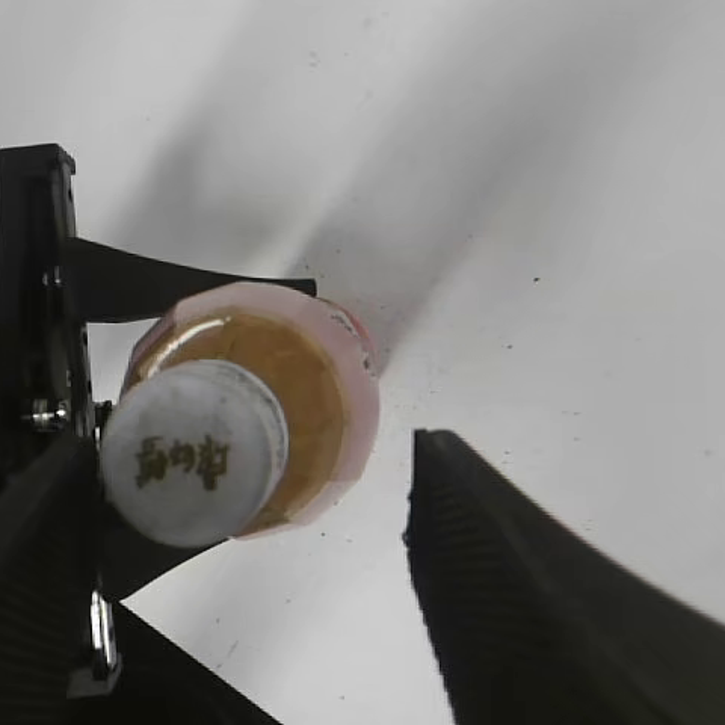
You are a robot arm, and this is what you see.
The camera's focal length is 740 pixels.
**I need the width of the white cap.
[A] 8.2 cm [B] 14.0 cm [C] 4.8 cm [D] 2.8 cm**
D

